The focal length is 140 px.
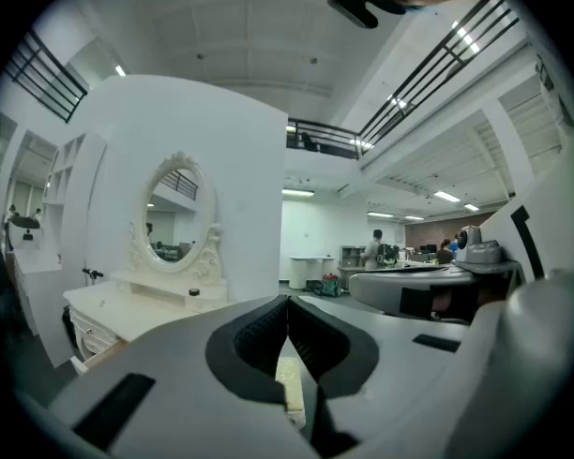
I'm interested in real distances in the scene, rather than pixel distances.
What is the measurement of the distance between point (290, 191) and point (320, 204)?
0.881 meters

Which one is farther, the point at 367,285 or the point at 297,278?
the point at 297,278

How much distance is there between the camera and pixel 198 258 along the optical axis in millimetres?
682

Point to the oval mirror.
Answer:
(176, 213)

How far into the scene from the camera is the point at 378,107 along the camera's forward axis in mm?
2062

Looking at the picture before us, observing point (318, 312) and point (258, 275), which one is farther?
point (258, 275)

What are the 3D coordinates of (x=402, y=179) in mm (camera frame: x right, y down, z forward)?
(2625, -1121, 2572)

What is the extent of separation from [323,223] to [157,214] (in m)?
3.386

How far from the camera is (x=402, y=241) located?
13.507 ft

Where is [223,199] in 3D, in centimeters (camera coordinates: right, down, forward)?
(-36.1, -17.3, 75.7)

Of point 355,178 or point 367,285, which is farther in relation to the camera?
point 355,178

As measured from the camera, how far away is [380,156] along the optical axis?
2.089 metres

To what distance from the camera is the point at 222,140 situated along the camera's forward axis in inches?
30.43

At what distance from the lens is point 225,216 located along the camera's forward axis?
0.753 m

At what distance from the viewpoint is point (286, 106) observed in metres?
2.665

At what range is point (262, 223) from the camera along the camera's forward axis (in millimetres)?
794

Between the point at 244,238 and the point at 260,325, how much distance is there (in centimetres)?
73.1

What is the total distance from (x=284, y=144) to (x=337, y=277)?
8.963ft
